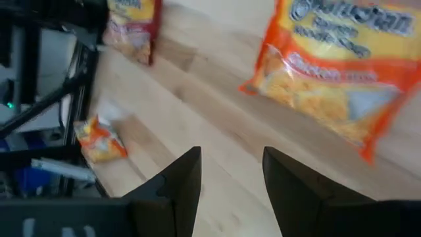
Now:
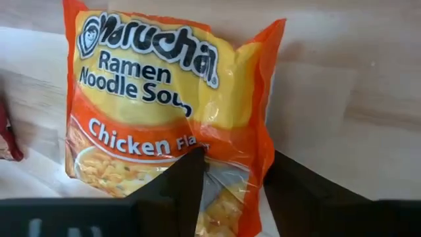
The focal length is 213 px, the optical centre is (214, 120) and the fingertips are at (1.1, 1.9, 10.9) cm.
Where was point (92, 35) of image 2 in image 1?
[304, 7]
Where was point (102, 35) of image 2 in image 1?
[316, 8]
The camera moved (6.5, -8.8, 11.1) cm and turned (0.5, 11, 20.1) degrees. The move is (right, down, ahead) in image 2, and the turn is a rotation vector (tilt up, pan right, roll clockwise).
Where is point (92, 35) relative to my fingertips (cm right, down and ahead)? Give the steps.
Same point in image 1: (304, 7)
Lens distortion: small
With the camera's turn undone = (304, 7) rotated by (-0.5, -11, -20.1) degrees = (219, -2)
Shift in x = 219 − 92 = 127 px
Pixels from centre = 219 − 214 = 5 px
Depth = (focal length × move right − pixels from centre × move ahead) ÷ shift = (213 × 6.5 − 5 × 11.1) ÷ 127 = (1384.5 − 55.5) ÷ 127 = 1329 ÷ 127 = 10.5 cm
Right of the camera = (x − centre x) × depth ÷ focal length = (92 − 214) × 10.5 ÷ 213 = -6.0 cm
Down from the camera = (y − centre y) × depth ÷ focal length = (35 − 120) × 10.5 ÷ 213 = -4.2 cm
From the fingertips = (right, down, depth) − fingertips = (-6.0, -4.2, 10.5) − (1.1, 1.9, 10.9) = (-7.1, -6.1, -0.4) cm
Would closing now pinch that exact spot? no
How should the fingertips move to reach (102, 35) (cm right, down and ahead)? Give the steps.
Same point in image 1: (316, 8)
Lens distortion: small
With the camera's turn undone = (316, 8) rotated by (-0.5, -11, -20.1) degrees = (229, -4)
Shift in x = 229 − 102 = 127 px
Pixels from centre = 229 − 214 = 15 px
Depth = (focal length × move right − pixels from centre × move ahead) ÷ shift = (213 × 6.5 − 15 × 11.1) ÷ 127 = (1384.5 − 166.5) ÷ 127 = 1218 ÷ 127 = 9.6 cm
Right of the camera = (x − centre x) × depth ÷ focal length = (102 − 214) × 9.6 ÷ 213 = -5.0 cm
Down from the camera = (y − centre y) × depth ÷ focal length = (35 − 120) × 9.6 ÷ 213 = -3.8 cm
From the fingertips = (right, down, depth) − fingertips = (-5.0, -3.8, 9.6) − (1.1, 1.9, 10.9) = (-6.1, -5.7, -1.3) cm
Would closing now pinch that exact spot? no
